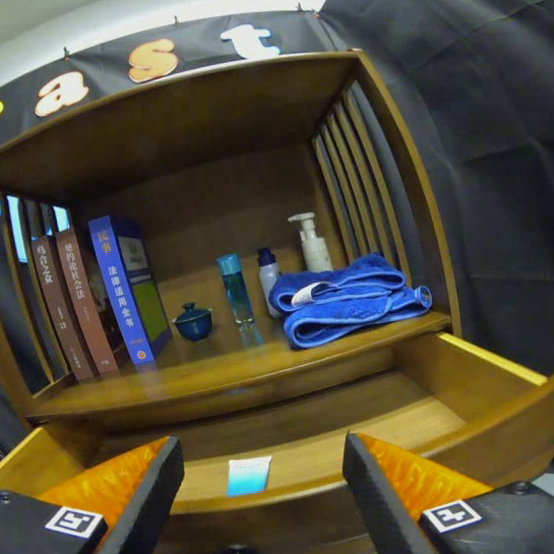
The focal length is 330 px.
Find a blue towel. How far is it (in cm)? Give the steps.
Position in the image: (370, 278)
Endpoints: (269, 301), (397, 270)
Apparent size = √((397 − 269)² + (301 − 270)²) = 132 px
Actual size ≈ 16.3 cm
Depth = focal length × actual size ÷ apparent size = 330 × 16.3 ÷ 132 = 40.8 cm
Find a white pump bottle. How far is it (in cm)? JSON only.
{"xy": [311, 242], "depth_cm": 55.4}
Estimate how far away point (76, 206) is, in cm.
60.4
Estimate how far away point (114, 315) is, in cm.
52.9
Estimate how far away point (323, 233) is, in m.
0.650
